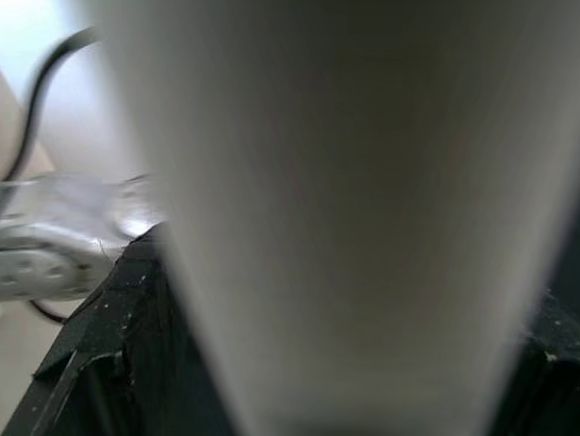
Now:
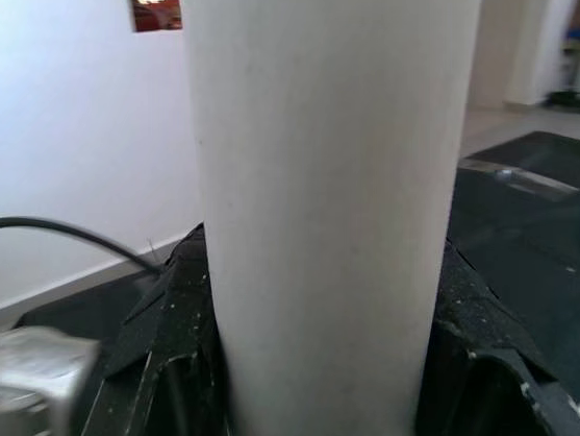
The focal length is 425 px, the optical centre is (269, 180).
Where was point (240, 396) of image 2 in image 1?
moved
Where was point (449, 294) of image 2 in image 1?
on the gripper
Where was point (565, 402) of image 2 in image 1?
on the gripper
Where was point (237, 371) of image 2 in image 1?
moved
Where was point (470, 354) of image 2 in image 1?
on the gripper
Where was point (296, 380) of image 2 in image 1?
out of view
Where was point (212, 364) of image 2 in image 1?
on the gripper
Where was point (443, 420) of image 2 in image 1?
on the gripper
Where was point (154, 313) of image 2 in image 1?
on the gripper
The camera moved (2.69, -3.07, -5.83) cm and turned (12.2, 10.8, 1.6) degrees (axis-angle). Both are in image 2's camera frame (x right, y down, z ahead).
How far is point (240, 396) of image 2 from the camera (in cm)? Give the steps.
Same point in image 1: it moved, so can't triangulate
Estimated depth ≈ 6.4 cm
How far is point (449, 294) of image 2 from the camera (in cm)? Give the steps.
Same point in image 1: it moves with the camera, so can't triangulate
Estimated depth ≈ 6.5 cm
